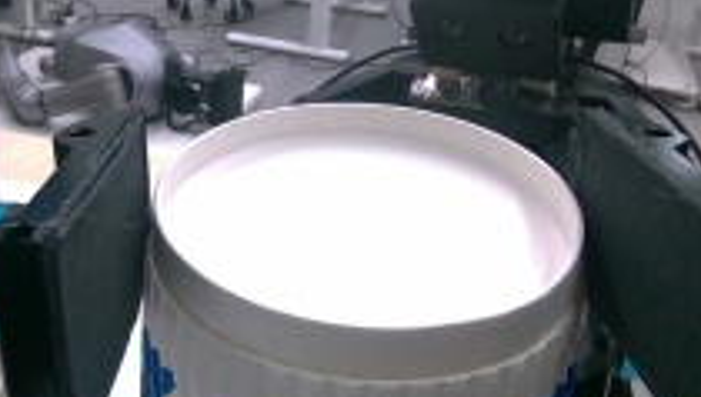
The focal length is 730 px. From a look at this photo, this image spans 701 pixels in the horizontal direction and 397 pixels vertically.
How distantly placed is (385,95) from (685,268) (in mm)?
157

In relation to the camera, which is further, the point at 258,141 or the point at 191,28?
the point at 191,28

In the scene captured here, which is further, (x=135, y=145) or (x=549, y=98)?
(x=549, y=98)

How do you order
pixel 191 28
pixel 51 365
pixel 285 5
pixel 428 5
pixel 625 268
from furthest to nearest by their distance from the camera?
pixel 285 5
pixel 191 28
pixel 428 5
pixel 625 268
pixel 51 365

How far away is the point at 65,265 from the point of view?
0.071 meters

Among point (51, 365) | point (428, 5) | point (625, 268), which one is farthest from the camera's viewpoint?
point (428, 5)

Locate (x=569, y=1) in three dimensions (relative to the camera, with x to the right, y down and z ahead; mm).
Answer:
(58, -53, 195)

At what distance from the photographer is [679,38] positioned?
331.6cm

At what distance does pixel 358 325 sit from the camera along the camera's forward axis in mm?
77

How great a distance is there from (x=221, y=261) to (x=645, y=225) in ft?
0.166

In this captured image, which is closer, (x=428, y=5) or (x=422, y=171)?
(x=422, y=171)

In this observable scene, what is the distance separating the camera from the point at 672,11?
3.317 metres

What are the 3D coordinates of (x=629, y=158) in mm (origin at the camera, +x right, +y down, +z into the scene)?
(35, -5, 93)

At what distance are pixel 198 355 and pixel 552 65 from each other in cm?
14.8

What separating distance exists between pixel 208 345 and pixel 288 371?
0.010 m

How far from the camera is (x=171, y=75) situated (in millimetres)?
2070

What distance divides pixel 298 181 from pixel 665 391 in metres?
0.050

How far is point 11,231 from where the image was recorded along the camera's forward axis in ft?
0.234

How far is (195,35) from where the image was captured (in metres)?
2.947

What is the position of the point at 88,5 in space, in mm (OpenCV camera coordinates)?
(-1127, -831, 2991)

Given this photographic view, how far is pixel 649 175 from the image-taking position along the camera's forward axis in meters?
0.089

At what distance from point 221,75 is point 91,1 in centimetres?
136.5

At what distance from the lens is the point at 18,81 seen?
6.807 ft
